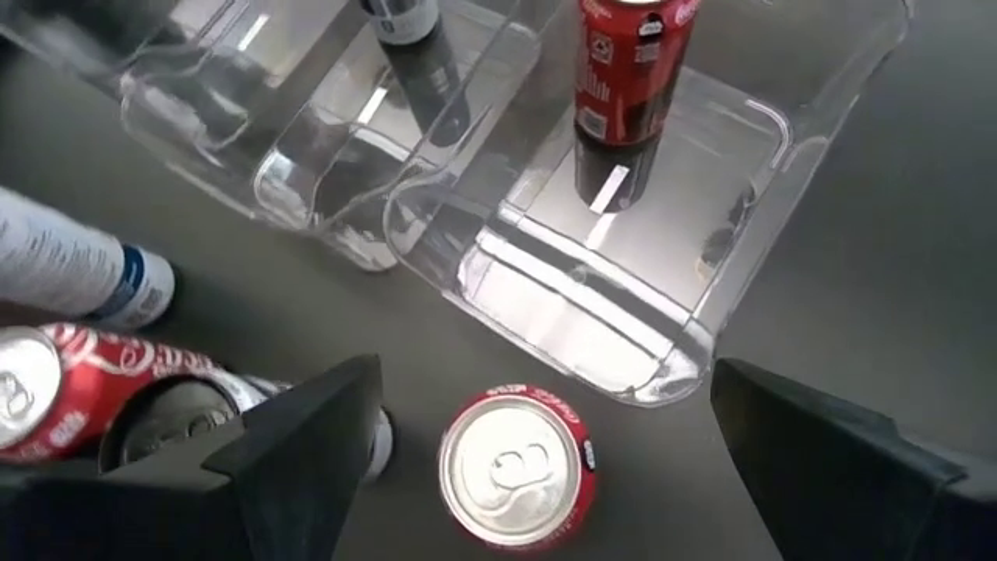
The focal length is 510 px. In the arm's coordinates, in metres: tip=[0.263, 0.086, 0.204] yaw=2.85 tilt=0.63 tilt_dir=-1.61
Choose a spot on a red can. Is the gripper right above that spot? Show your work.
Red can: pixel (517, 454)
Where the gripper would land: (580, 396)
Offset right in the image ≈ -0.021 m
Offset up in the image ≈ -0.025 m
Image right, in the arm's axes = (cos(yaw), sin(yaw)) = (cos(2.85), sin(2.85)) = (-0.958, 0.287)
Image up, in the arm's axes = (-sin(yaw), cos(yaw)) = (-0.287, -0.958)
Move = offset right × image right + offset up × image up = -0.021 × (-0.958, 0.287) + (-0.025) × (-0.287, -0.958) = (0.027, 0.018) m
New position = tip + move = (0.263, 0.086) + (0.027, 0.018) = (0.290, 0.104) m
Length of the move = √(0.027² + 0.018²) = 0.032 m
Lined up (within 0.02 m)? 0.032 ≥ 0.02, so no
